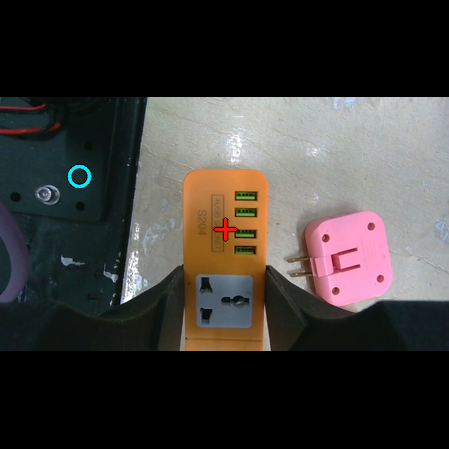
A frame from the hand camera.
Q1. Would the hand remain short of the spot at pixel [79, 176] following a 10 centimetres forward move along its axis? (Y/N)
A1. N

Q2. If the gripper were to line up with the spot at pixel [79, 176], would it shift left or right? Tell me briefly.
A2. Left, judging by the image.

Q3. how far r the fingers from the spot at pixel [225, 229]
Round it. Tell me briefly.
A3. Around 4 centimetres to the spot at pixel [225, 229].

